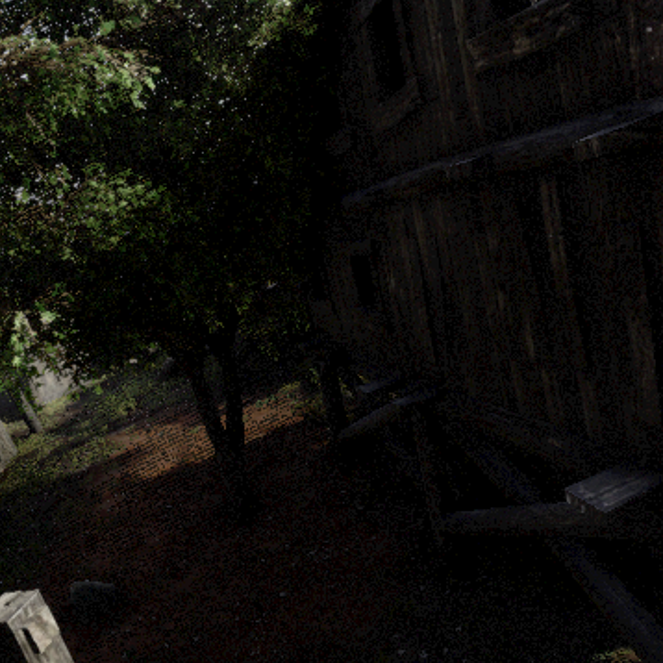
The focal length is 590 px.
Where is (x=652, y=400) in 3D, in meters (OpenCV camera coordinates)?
(2.48, 0.59, 4.87)

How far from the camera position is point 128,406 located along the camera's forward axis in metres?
21.9

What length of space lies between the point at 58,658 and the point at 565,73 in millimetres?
5509

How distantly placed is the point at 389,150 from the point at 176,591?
8.62 metres

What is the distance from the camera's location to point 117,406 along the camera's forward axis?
2126 centimetres

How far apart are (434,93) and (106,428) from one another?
17.6m

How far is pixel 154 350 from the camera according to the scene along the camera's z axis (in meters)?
28.5

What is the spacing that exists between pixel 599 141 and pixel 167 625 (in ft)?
32.2

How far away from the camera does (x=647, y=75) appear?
14.0 ft

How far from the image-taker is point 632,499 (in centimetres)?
480

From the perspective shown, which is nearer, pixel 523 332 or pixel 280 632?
pixel 523 332

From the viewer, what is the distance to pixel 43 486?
16849 mm

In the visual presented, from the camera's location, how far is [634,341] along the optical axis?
16.0 ft

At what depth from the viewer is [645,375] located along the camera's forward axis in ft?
16.0

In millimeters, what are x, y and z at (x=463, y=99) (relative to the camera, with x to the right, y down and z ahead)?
(1230, -2187, 6213)

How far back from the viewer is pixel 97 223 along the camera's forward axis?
673 cm

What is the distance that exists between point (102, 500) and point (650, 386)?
14180mm

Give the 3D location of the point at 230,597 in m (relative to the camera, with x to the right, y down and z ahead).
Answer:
(-1.88, 4.90, 10.21)

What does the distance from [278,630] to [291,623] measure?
0.25 m
